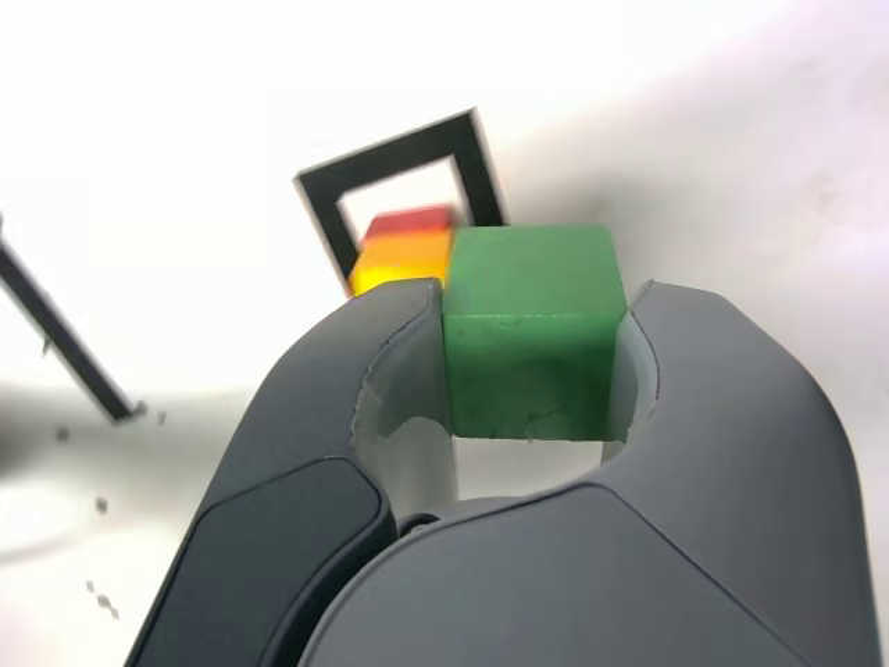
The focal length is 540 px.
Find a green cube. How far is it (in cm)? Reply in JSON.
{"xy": [535, 302], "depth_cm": 11.3}
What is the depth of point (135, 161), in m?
0.277
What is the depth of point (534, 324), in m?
0.110
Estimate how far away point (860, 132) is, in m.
0.260
